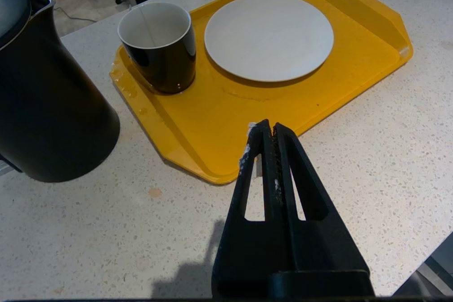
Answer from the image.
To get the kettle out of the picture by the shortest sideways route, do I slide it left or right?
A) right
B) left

B

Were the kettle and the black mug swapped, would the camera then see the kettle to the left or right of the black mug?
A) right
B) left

A

